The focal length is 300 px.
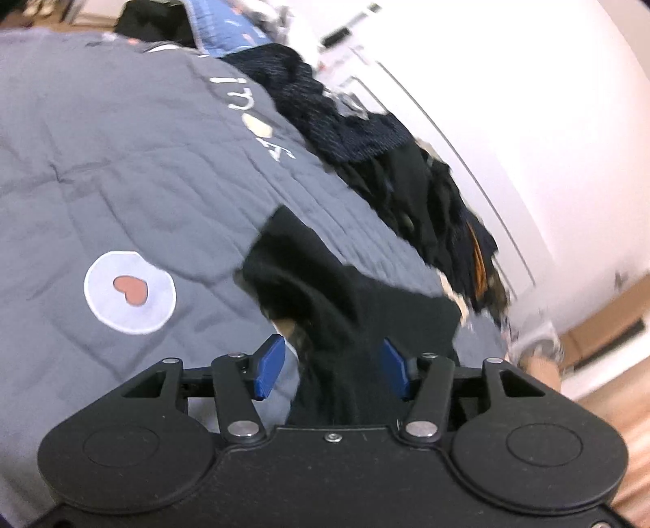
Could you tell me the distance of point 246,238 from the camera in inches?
11.75

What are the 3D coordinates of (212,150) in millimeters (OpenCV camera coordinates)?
(-148, -141, 329)

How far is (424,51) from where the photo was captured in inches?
55.00

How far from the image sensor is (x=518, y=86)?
1317mm

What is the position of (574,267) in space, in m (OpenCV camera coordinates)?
(1.689, 0.019, 1.611)

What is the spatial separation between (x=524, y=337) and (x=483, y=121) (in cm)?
137.7

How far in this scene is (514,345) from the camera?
5.437 ft

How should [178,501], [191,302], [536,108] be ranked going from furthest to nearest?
[536,108]
[191,302]
[178,501]

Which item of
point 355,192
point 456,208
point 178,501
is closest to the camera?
point 178,501

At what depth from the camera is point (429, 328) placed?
37.5cm

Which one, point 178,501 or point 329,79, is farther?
point 329,79

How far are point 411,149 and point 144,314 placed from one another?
719 mm

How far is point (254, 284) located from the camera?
0.861 ft

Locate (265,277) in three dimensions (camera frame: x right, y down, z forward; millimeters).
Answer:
(-57, 11, 251)

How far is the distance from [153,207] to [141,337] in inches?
4.55

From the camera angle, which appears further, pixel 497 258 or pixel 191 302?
pixel 497 258

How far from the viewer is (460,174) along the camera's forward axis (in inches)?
63.06

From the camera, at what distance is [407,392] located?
97 mm

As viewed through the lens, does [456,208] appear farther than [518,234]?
No

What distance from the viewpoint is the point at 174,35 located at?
20.85 inches

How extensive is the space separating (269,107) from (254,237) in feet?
1.10

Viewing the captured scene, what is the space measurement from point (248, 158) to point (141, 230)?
8.90 inches

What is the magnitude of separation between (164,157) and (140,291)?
154 mm
